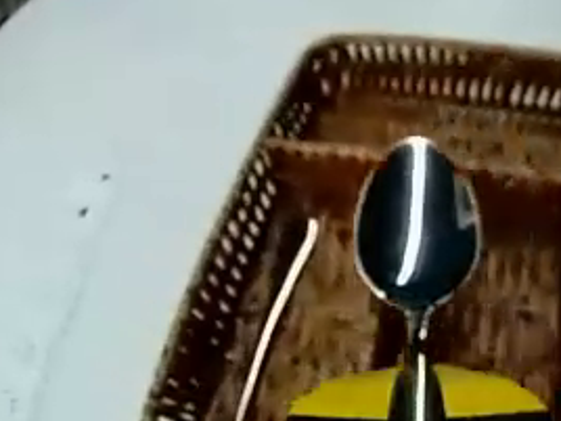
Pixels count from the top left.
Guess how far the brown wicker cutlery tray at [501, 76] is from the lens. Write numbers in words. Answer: two hundred thirty-nine millimetres
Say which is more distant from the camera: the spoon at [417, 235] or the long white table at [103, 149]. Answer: the long white table
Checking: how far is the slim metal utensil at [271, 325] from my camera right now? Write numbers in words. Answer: two hundred seventeen millimetres
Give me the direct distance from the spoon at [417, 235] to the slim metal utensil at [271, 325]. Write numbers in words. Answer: one hundred thirteen millimetres
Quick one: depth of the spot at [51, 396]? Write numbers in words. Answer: two hundred thirty-seven millimetres
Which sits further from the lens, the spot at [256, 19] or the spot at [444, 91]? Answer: the spot at [256, 19]
